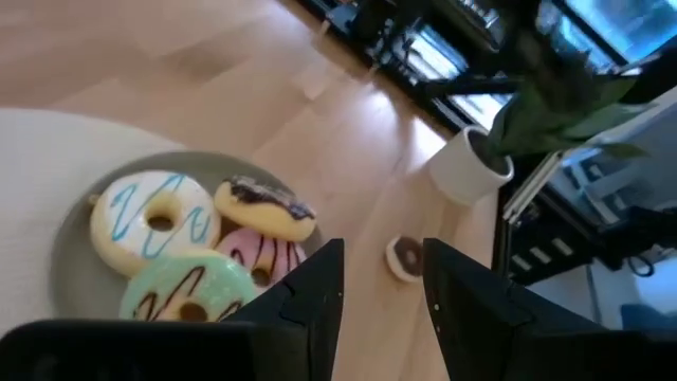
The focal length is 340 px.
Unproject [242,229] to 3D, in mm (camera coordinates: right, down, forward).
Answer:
(-77, 28, 267)

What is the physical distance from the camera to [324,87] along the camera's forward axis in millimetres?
496

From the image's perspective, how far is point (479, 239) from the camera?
0.484 metres

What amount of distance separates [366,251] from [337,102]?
0.235 meters

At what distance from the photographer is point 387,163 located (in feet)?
1.558

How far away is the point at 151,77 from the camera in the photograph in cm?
34.0

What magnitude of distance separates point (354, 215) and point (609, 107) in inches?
12.91

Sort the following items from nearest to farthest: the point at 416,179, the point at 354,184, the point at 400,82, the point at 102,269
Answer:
1. the point at 102,269
2. the point at 354,184
3. the point at 416,179
4. the point at 400,82

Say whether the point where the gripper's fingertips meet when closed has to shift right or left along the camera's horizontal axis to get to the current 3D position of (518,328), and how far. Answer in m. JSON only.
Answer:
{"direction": "right", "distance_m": 0.019}

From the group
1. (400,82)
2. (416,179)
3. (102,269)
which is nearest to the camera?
(102,269)

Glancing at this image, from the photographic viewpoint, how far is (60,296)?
20.3 cm

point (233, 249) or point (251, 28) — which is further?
point (251, 28)

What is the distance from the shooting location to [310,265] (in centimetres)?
8.2

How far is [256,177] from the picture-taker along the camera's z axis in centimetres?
31.8

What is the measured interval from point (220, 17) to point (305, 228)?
34.8 centimetres

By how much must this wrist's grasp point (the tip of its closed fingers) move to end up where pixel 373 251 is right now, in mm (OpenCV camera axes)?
(25, 44, 263)

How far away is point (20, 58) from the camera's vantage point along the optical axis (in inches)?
10.95

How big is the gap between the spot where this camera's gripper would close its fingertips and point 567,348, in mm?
68

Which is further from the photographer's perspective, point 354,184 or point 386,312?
point 354,184

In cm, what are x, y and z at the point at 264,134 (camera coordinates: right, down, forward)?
(-8.5, -6.5, 38.2)

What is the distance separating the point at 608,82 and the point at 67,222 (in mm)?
531

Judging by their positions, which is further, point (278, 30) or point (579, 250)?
point (579, 250)

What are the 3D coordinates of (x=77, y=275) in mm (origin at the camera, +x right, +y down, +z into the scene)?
(-167, 52, 214)

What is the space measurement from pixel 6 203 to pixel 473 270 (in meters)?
0.287

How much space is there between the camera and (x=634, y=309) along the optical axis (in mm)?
1241

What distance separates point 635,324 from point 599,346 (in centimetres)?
159.7

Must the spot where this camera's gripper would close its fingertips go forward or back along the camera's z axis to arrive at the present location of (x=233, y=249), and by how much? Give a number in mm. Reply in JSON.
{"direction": "forward", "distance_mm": 145}
